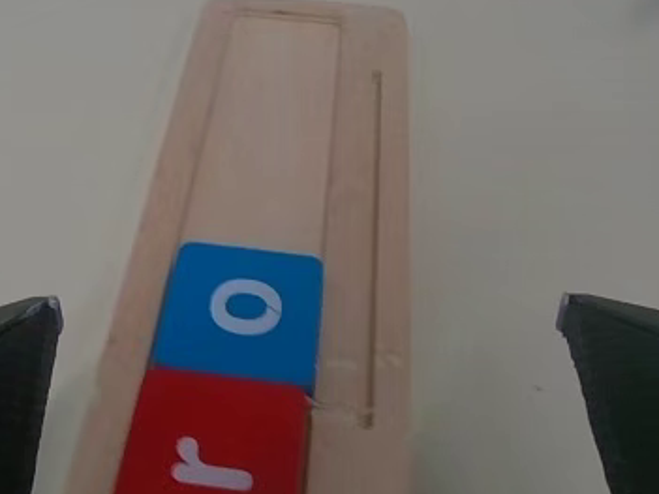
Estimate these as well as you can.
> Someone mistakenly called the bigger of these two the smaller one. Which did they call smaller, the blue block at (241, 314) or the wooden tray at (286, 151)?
the wooden tray
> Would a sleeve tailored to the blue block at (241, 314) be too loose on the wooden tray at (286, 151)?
no
